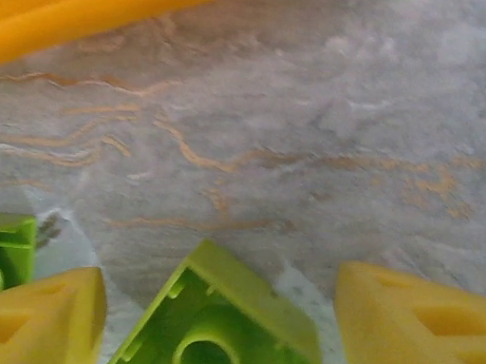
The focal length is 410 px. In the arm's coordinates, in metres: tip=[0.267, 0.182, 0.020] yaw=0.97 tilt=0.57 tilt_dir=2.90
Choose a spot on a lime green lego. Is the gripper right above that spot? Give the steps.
Lime green lego: pixel (218, 324)
Where the gripper would land: (220, 285)
Offset right in the image ≈ 0.000 m
Offset up in the image ≈ -0.006 m
Image right, in the arm's axes = (cos(yaw), sin(yaw)) = (cos(0.97), sin(0.97)) = (0.565, 0.825)
Image up, in the arm's axes = (-sin(yaw), cos(yaw)) = (-0.825, 0.565)
Move = offset right × image right + offset up × image up = 0.000 × (0.565, 0.825) + (-0.006) × (-0.825, 0.565) = (0.005, -0.003) m
Target = tip + move = (0.267, 0.182) + (0.005, -0.003) = (0.272, 0.179) m
Length of the move = √(0.005² + (-0.003)²) = 0.006 m
Lined up (within 0.02 m)? 0.006 < 0.02, so yes
